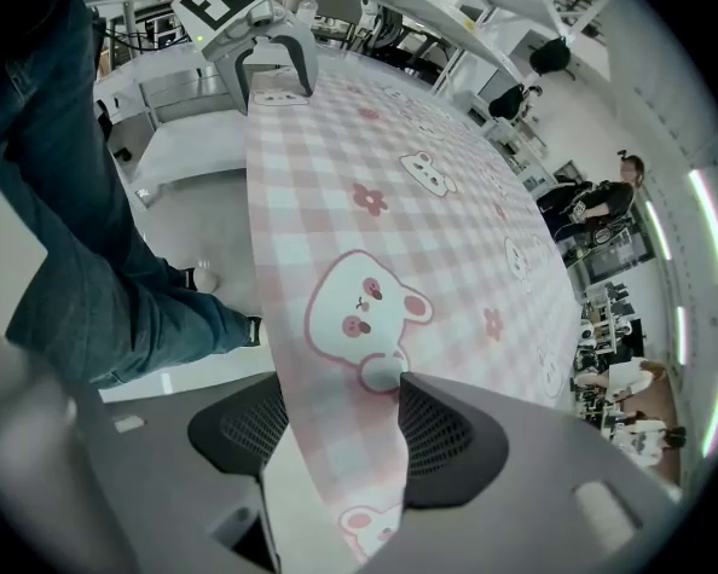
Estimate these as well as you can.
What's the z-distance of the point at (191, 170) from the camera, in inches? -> 21.6 inches.
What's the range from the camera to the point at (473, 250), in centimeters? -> 18.2 centimeters.
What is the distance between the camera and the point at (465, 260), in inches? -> 6.7 inches.
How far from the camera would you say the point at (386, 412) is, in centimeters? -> 10.5 centimeters.
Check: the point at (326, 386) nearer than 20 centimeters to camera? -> Yes.
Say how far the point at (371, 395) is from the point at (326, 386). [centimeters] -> 3.1 centimeters.
